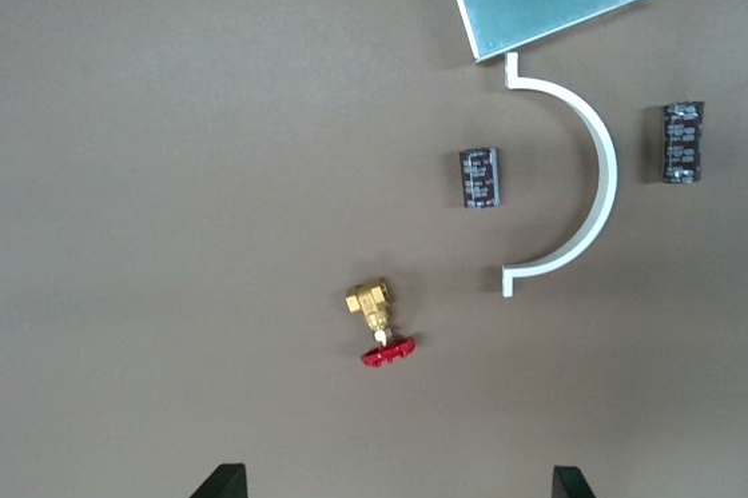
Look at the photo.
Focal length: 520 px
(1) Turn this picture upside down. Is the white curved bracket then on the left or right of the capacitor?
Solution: left
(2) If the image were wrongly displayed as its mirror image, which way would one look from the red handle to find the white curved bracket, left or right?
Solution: left
